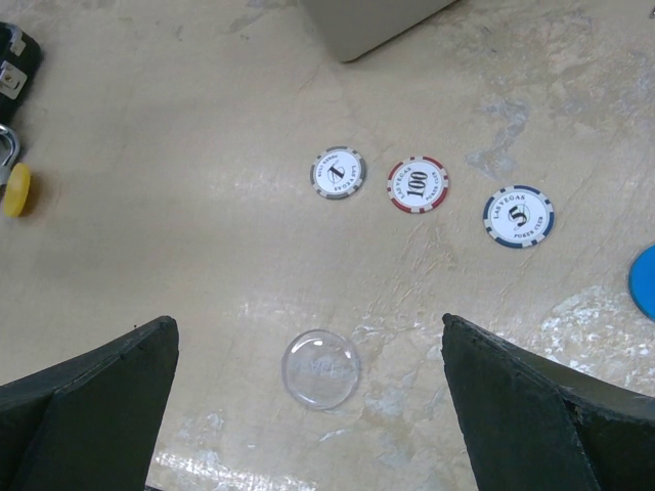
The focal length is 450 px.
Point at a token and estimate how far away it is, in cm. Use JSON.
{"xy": [520, 212], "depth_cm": 27.2}
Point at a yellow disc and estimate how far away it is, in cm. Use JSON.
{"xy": [19, 176], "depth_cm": 39.5}
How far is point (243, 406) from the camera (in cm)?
29.9
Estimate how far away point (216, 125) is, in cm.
36.2
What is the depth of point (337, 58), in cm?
34.1
